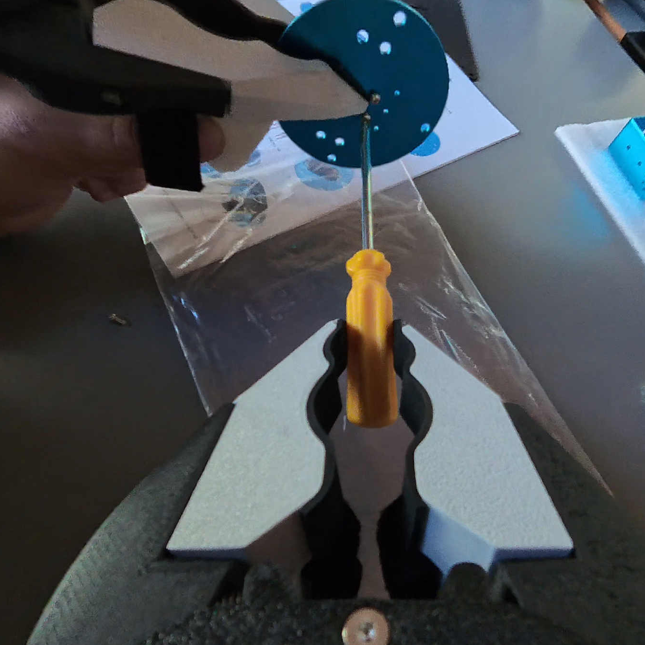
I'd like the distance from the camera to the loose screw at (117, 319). 22.1 centimeters
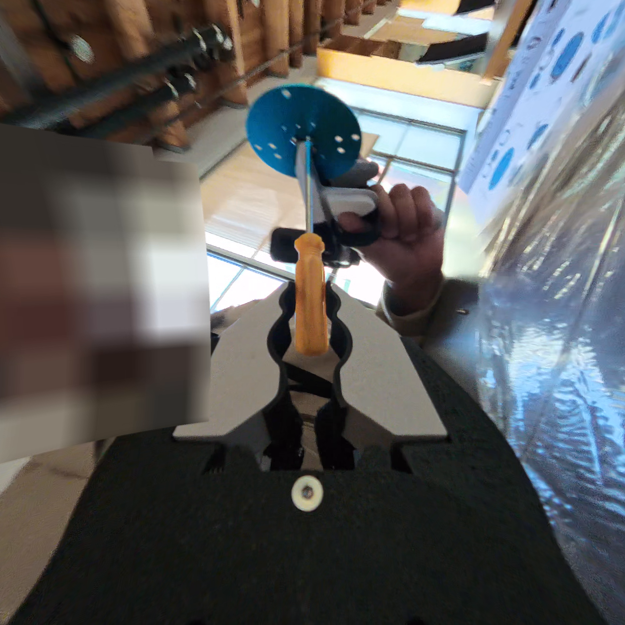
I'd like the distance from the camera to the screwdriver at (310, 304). 13.5 centimeters
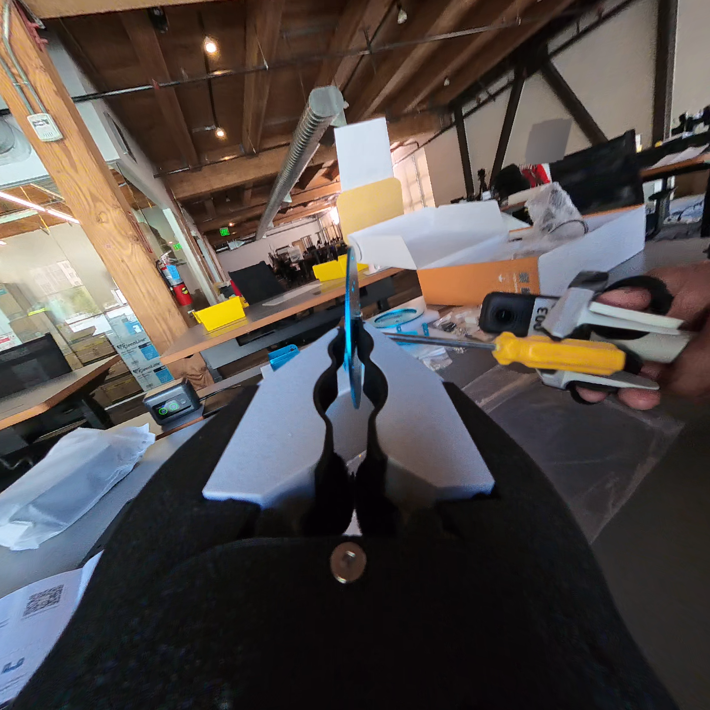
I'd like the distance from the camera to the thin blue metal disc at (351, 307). 13.1 centimeters
